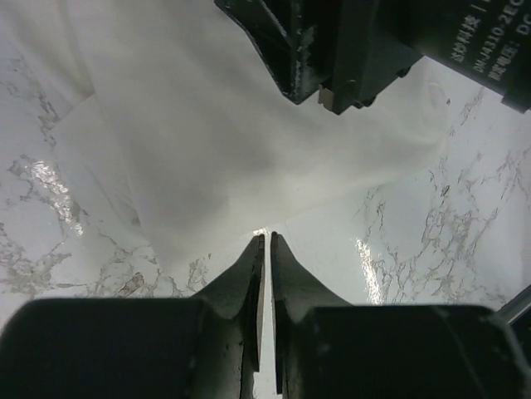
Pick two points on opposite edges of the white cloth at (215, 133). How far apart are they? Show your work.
Actual size ≈ 23.1 cm
Edge pixels: (57, 133), (442, 133)
Size in pixels = 442 − 57 = 385 px
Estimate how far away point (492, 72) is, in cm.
7.7
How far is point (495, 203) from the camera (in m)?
0.350
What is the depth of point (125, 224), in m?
0.190
